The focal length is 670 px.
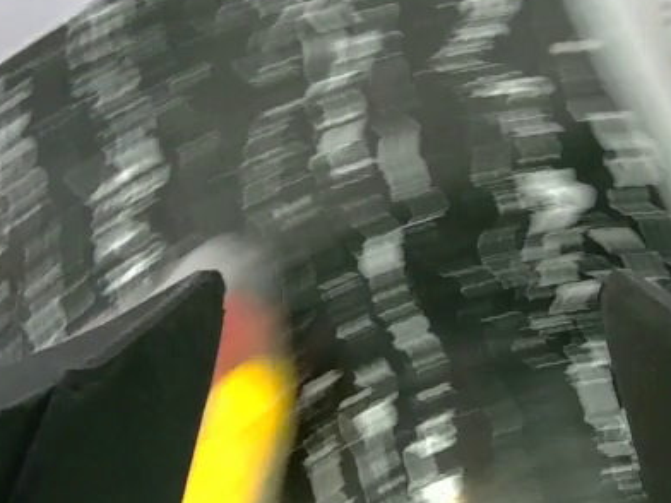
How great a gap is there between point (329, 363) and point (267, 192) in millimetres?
141

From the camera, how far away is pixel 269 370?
44.8 centimetres

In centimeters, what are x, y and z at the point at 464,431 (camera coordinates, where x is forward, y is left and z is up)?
(42.5, -8.2, -11.3)

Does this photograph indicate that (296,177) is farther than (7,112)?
No

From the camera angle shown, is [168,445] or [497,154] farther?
[497,154]

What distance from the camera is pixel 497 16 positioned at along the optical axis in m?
0.45

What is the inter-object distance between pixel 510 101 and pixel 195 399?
1.170 ft

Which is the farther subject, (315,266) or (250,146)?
(250,146)

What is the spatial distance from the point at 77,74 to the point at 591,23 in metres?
0.47

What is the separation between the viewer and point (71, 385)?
92mm

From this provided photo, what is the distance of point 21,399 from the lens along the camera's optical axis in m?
0.09

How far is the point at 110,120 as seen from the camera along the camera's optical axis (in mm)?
623

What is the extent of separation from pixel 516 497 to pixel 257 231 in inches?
10.37

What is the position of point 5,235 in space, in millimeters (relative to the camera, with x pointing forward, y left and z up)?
(666, 306, 17)

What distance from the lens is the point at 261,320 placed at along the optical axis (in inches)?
19.45

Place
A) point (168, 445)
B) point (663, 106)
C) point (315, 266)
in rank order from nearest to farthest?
point (168, 445) → point (663, 106) → point (315, 266)

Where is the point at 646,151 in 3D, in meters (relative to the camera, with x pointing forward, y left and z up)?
(0.390, -0.191, 0.061)

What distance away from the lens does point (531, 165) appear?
1.395 ft

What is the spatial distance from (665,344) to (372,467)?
0.37 m

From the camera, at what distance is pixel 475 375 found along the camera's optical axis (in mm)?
426

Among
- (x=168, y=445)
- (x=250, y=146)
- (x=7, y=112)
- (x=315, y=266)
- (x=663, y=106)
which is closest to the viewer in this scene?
(x=168, y=445)

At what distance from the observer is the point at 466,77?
0.46 meters

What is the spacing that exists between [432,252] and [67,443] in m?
0.38
